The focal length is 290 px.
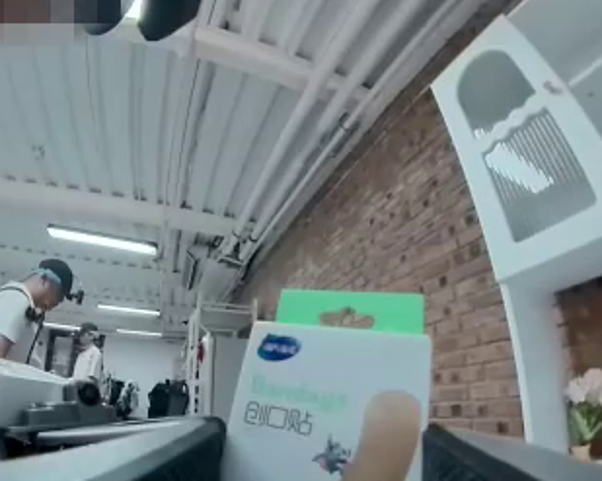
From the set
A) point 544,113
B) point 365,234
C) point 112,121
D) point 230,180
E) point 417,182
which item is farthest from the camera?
point 230,180

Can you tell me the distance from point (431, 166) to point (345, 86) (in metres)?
0.69

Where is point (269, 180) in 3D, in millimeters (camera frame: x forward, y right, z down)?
(2347, -248, -481)

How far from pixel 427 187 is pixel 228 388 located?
2.02 metres

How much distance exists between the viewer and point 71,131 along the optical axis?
2.22 m

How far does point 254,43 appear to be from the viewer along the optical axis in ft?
5.55

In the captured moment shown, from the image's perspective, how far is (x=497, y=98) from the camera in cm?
63.9

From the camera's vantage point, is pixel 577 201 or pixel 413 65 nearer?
pixel 577 201

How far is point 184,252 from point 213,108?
2.58m

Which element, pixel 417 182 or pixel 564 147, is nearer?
pixel 564 147

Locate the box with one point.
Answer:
[330,448]

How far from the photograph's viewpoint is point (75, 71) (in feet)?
5.74

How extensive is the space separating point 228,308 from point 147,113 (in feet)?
6.88

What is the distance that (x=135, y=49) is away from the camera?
1.70 m

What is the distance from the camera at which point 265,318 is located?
300.5cm

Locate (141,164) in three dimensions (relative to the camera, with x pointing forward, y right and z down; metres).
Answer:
(2.661, -1.521, -0.747)

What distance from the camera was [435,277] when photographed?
112.2cm

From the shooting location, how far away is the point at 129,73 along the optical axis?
184.1 centimetres
